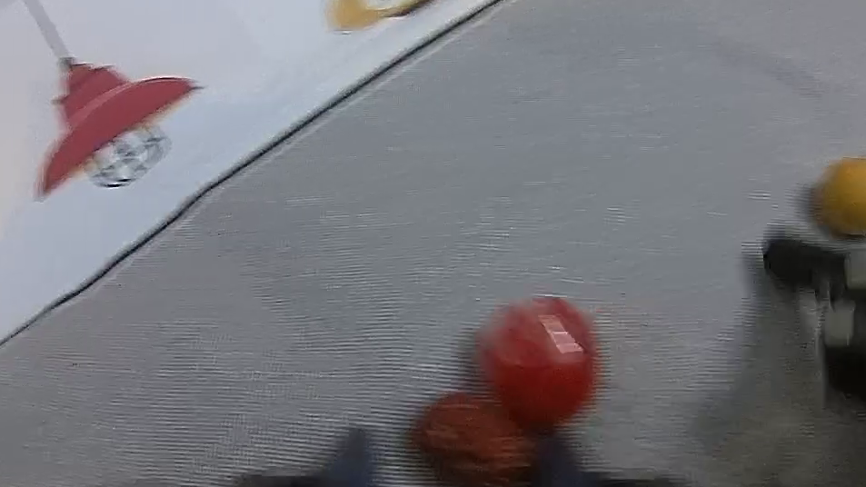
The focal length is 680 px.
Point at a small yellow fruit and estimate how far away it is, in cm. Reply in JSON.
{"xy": [858, 195], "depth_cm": 19.1}
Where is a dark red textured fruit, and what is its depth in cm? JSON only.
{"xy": [476, 444], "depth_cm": 15.6}
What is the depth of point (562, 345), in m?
0.161
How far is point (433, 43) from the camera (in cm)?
27.5
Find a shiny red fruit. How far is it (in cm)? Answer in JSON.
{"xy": [540, 362], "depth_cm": 16.0}
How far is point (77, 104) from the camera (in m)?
0.253
